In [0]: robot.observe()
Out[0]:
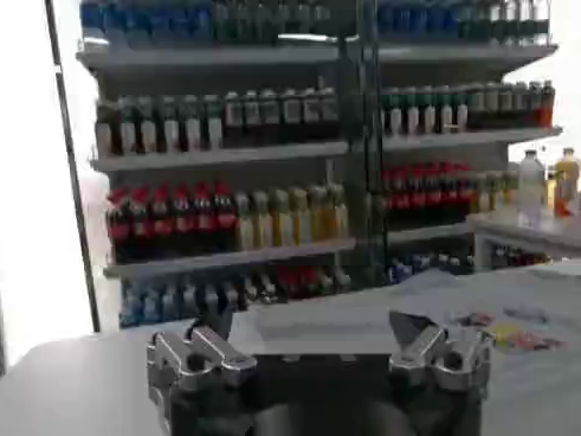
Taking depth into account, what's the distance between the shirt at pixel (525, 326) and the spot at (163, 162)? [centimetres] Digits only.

114.7

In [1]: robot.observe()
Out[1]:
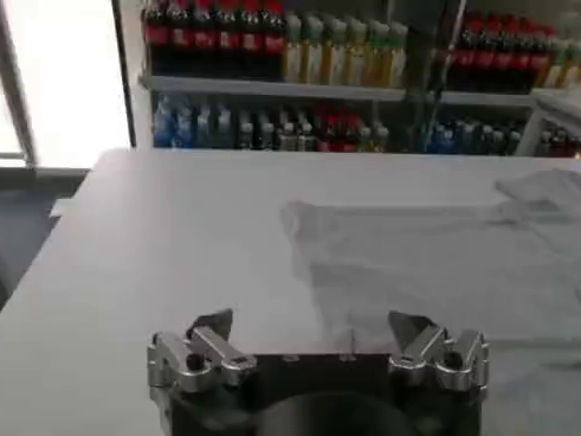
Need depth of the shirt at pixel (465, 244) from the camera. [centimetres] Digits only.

45.2

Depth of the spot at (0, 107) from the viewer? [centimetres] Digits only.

179.8

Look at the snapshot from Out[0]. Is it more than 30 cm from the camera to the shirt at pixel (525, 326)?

Yes

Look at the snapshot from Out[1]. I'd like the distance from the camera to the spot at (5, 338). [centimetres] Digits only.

28.7

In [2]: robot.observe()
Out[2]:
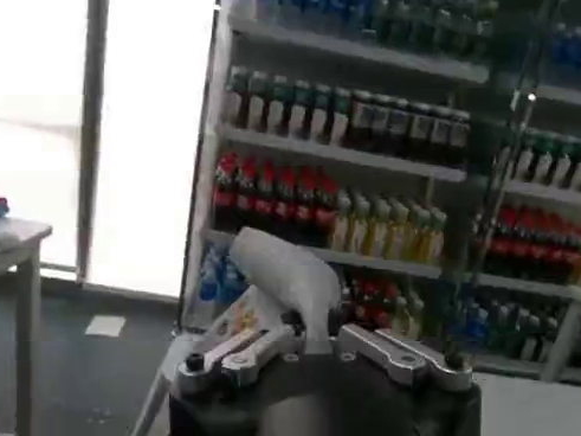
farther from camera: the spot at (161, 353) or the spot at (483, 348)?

spot at (161, 353)

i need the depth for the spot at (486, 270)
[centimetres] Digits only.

147.3

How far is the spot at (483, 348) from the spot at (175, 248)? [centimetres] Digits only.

149.3

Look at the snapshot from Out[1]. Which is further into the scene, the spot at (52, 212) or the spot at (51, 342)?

spot at (52, 212)

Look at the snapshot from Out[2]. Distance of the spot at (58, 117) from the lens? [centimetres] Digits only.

188.7

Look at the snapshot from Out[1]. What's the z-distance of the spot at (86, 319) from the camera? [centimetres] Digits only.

31.0

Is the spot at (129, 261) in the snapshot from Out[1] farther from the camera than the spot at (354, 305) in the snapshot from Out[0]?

No

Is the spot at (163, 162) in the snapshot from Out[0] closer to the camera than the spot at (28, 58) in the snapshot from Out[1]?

Yes

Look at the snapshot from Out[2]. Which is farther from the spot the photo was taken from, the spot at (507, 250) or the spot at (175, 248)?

spot at (175, 248)

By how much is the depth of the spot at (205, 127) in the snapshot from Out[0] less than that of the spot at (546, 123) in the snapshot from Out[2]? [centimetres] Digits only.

25.6

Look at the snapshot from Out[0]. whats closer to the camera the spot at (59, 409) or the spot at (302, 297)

spot at (59, 409)

